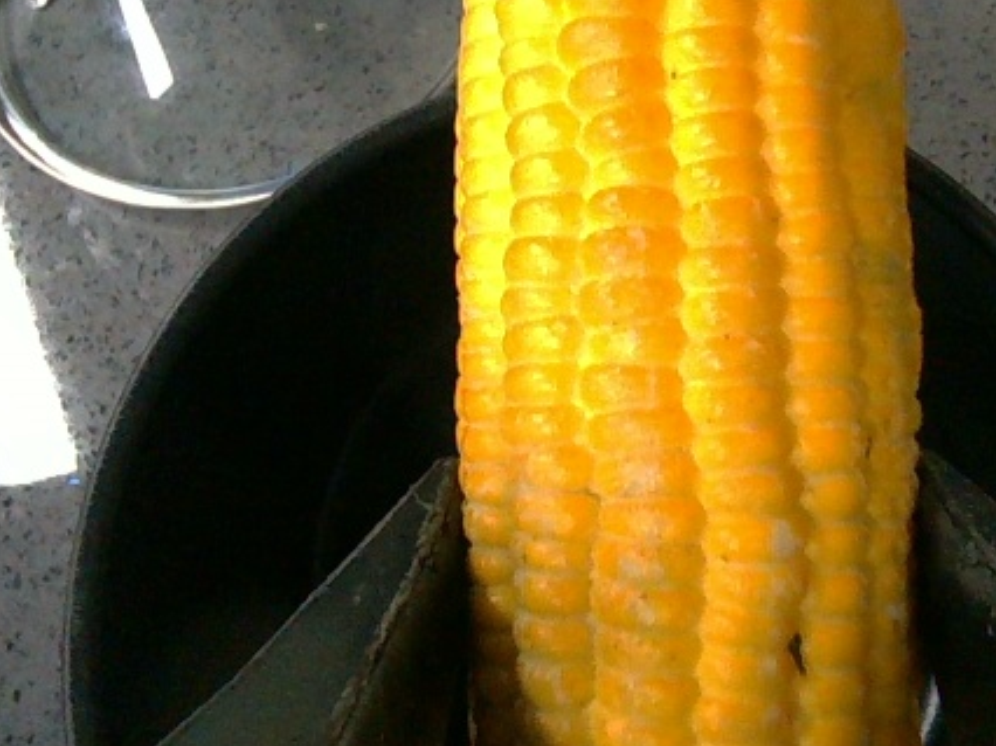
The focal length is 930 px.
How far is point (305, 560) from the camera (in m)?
0.208
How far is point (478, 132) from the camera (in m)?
0.094
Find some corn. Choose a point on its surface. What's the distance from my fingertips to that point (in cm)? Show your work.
Where the fingertips would meet: pixel (681, 479), depth ≈ 10.0 cm
Corn: pixel (679, 307), depth ≈ 8.3 cm
Forward = object depth - fingertip depth = 8.3 - 10.0 = -1.7 cm
Right of the fingertips ≈ -0.2 cm
Down from the fingertips ≈ -1.9 cm
Total distance = √(forward² + right² + down²) = √((-1.7)² + (-0.2)² + (-1.9)²) = 2.6 cm
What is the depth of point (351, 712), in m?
0.065
